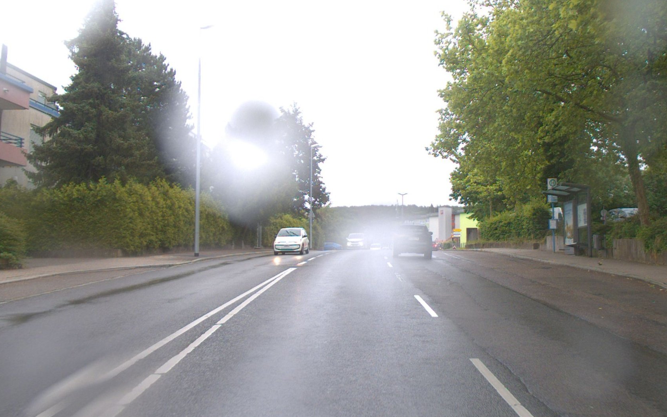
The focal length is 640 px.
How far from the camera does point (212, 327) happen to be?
868 cm

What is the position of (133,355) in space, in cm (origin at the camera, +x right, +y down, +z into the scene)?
(-216, 152, 699)

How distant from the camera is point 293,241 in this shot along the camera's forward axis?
35.6 metres

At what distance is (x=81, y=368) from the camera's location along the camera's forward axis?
652 centimetres

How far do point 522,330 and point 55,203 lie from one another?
22.2 m

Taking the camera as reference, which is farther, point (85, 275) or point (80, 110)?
point (80, 110)

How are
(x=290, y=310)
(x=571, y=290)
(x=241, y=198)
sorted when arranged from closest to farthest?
(x=290, y=310) < (x=571, y=290) < (x=241, y=198)

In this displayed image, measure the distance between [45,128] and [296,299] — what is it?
2301cm

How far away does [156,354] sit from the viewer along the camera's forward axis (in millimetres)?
7054

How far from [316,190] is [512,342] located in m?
64.9

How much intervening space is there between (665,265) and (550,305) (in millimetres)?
9014

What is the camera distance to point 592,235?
25951 millimetres

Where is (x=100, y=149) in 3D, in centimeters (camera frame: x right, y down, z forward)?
(-1043, -253, 2897)

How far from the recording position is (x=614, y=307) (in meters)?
11.0

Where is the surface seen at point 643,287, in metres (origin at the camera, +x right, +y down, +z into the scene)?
(7.11, 1.72, 14.37)

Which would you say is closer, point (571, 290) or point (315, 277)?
point (571, 290)

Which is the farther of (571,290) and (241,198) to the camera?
(241,198)

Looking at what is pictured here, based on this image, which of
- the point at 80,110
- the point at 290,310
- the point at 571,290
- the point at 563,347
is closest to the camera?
the point at 563,347

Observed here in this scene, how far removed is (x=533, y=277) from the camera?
1736cm

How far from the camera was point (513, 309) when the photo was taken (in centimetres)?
1092

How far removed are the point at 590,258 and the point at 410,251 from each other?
8172 mm

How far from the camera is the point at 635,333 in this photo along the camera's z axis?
28.8 ft

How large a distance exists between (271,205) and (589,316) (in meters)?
35.4
